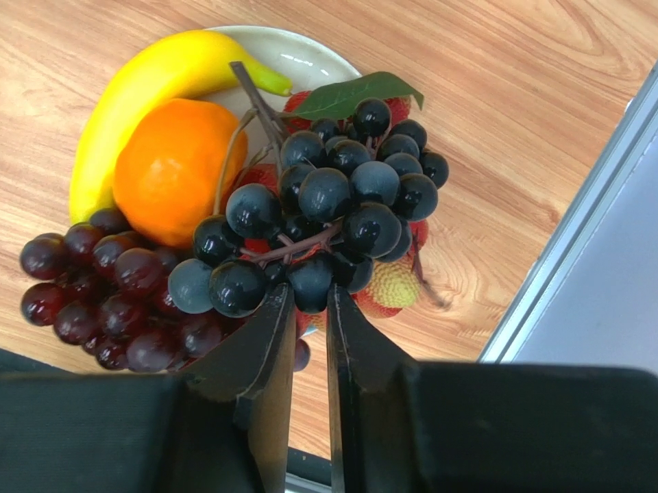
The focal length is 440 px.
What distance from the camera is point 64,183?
279 millimetres

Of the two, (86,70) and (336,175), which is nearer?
(336,175)

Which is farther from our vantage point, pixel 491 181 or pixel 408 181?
pixel 491 181

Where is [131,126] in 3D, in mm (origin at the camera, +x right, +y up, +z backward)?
(-108, 65, -234)

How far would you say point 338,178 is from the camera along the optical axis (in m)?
0.146

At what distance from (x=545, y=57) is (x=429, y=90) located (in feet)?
0.274

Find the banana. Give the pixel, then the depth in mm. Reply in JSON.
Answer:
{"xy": [144, 92], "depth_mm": 232}

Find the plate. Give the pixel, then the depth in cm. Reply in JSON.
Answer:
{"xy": [303, 57], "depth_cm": 27.2}

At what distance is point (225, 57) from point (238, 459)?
0.232 metres

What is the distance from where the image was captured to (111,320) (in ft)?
0.632

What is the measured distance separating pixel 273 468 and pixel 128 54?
0.880ft

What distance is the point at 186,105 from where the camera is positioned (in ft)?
0.712

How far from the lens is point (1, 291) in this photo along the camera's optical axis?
11.48 inches

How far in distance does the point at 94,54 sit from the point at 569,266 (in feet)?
1.214

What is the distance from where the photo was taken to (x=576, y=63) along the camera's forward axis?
1.011 feet

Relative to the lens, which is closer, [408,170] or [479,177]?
[408,170]

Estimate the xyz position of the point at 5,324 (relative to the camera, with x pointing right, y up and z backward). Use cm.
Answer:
(-22.8, -5.5, -29.8)

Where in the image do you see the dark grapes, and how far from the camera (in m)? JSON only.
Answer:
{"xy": [339, 195], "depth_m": 0.145}

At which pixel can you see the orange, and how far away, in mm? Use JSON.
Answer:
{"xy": [175, 164], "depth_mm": 207}

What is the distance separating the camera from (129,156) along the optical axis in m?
0.215

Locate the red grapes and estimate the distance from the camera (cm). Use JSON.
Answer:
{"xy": [97, 298], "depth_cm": 20.6}

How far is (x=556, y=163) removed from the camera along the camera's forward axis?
1.066ft
